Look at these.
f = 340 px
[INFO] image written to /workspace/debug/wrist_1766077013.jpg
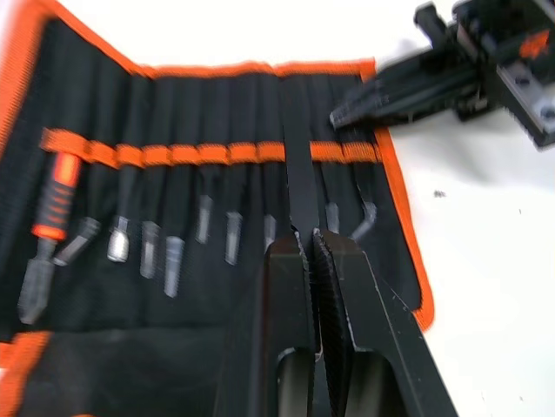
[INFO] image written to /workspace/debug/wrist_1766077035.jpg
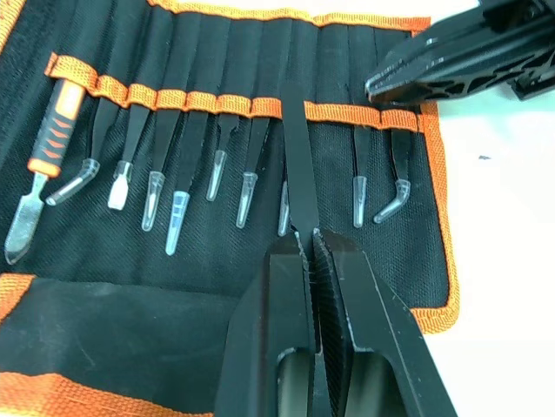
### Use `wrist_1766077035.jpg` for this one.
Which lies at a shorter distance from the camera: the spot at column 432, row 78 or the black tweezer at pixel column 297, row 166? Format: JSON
{"result": "black tweezer at pixel column 297, row 166"}

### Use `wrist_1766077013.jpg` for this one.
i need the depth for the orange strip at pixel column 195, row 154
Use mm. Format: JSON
{"result_mm": 182}

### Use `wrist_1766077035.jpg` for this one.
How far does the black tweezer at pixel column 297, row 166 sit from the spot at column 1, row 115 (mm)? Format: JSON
{"result_mm": 124}

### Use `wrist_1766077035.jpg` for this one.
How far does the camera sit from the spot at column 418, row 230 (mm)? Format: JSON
{"result_mm": 149}

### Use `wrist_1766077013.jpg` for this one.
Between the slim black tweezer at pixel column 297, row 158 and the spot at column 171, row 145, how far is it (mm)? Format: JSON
{"result_mm": 91}

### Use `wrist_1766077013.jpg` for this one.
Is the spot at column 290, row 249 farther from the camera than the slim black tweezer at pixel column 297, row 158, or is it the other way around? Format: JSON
{"result": "slim black tweezer at pixel column 297, row 158"}

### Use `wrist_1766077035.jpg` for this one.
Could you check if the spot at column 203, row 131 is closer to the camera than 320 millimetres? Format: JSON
{"result": true}

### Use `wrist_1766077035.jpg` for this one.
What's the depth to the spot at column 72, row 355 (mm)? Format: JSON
{"result_mm": 118}

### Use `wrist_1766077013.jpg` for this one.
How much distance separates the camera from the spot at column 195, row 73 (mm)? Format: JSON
{"result_mm": 215}

